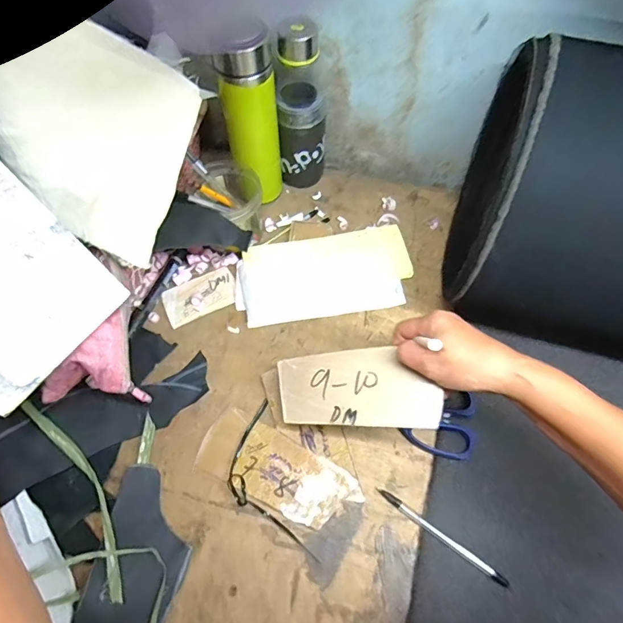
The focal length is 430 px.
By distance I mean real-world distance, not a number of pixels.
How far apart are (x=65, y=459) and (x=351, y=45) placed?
549mm

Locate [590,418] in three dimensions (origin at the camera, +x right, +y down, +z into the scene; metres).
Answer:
(0.201, 0.077, 0.316)

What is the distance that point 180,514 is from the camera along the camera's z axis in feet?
1.443

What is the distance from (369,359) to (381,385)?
0.091ft

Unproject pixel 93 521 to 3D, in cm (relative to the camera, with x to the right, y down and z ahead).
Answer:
(-21.7, 20.9, 43.3)

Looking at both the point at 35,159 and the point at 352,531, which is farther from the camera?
the point at 352,531

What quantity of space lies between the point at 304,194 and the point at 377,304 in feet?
0.678

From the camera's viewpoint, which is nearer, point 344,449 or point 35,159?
point 35,159

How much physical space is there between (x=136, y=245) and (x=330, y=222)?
27.7 cm

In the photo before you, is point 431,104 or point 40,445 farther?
point 431,104

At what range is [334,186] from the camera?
645 mm

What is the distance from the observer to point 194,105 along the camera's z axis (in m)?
0.403

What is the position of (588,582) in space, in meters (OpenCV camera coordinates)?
(0.262, 0.256, 0.415)

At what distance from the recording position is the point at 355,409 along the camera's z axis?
399mm

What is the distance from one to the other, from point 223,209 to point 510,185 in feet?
1.109

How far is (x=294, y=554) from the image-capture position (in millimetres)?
427

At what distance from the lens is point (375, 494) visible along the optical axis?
451mm

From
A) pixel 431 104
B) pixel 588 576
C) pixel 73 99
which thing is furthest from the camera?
pixel 431 104

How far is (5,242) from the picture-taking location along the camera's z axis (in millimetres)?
346

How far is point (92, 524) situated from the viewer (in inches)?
16.97

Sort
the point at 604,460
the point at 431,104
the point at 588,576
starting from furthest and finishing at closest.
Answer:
the point at 431,104, the point at 588,576, the point at 604,460

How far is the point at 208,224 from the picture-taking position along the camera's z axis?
496mm
